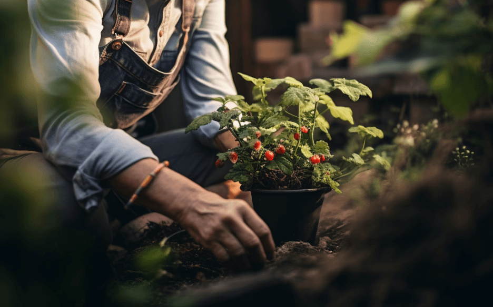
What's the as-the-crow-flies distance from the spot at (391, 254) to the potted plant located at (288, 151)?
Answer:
Approximately 349 mm
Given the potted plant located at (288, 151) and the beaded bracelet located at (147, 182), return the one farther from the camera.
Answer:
The potted plant
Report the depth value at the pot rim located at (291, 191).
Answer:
Approximately 938 mm
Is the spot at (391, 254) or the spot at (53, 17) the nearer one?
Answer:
The spot at (391, 254)
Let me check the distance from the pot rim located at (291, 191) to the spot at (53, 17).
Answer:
Approximately 479 mm
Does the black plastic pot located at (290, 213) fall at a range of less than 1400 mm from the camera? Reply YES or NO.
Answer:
YES
